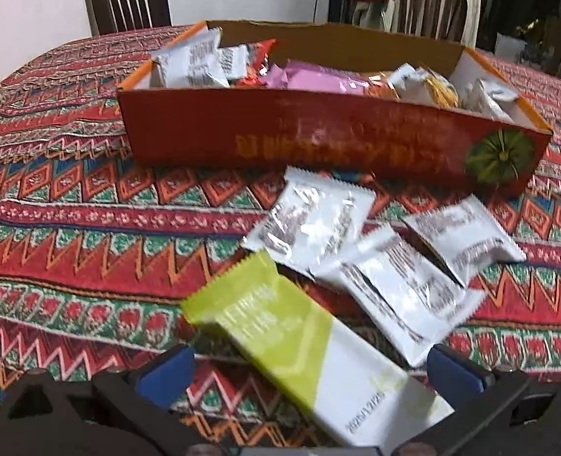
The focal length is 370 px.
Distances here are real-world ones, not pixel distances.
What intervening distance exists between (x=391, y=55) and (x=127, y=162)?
321 mm

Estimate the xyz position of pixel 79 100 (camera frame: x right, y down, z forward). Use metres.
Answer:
(-0.261, -0.168, 0.402)

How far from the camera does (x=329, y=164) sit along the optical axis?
265 mm

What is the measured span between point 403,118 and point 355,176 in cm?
6.3

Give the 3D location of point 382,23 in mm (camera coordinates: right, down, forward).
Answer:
(416, -889, 1352)

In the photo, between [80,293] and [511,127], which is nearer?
[80,293]

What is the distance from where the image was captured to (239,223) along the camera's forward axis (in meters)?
0.235

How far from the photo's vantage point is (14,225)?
0.238 metres

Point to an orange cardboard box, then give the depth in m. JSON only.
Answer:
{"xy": [317, 146], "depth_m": 0.253}

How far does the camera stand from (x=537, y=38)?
268.4 centimetres

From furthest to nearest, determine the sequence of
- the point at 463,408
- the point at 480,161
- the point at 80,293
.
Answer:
the point at 480,161 > the point at 80,293 > the point at 463,408

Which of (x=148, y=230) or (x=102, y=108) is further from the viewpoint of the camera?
(x=102, y=108)

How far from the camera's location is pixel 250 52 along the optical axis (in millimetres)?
335

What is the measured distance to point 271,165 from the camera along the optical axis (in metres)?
0.270

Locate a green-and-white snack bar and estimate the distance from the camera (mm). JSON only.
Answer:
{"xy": [297, 347], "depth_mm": 147}

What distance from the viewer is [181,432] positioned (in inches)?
2.53

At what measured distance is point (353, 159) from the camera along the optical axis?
0.847ft

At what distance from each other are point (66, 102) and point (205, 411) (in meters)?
0.433

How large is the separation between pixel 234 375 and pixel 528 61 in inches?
158.99
